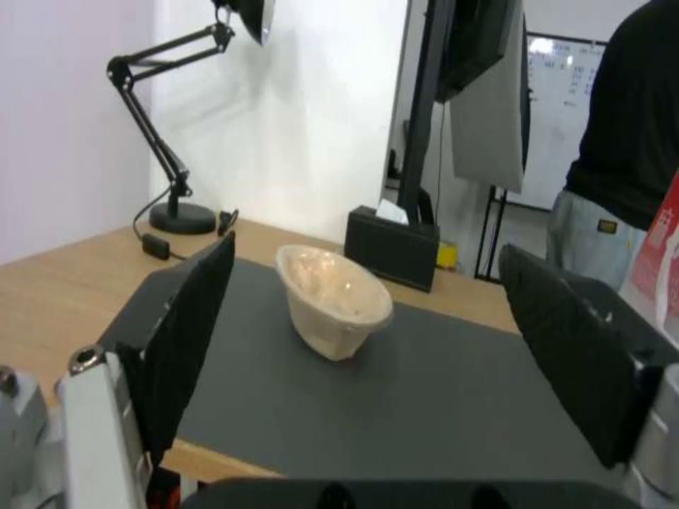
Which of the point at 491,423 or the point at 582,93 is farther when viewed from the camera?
the point at 582,93

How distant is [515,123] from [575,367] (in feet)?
6.203

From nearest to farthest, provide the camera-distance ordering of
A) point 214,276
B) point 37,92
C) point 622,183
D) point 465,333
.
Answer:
point 214,276 → point 465,333 → point 37,92 → point 622,183

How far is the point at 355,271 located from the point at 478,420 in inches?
9.32

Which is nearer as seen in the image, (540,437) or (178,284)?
(178,284)

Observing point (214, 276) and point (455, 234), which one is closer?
point (214, 276)

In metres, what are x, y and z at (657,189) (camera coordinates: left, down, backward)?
(-1.012, -0.158, -1.080)

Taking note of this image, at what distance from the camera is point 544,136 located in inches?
101.22

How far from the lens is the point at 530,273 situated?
115 mm

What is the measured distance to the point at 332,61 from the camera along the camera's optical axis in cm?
87.5

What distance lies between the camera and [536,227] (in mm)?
2737

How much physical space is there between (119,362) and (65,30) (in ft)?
3.004

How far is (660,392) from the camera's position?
0.254ft

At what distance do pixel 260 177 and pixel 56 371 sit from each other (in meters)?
0.658

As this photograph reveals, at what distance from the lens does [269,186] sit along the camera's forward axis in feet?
3.128

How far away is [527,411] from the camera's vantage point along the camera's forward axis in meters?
0.439

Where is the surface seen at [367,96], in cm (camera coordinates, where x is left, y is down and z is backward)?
(-7.3, -30.5, -87.4)

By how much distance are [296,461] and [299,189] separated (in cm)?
68.8

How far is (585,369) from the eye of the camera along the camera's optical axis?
93 millimetres

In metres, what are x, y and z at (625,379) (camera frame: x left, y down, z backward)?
(-0.069, 0.022, -0.082)

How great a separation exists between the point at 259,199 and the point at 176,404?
0.902 meters

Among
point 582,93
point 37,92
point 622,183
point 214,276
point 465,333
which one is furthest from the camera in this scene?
point 582,93

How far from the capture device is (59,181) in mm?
775
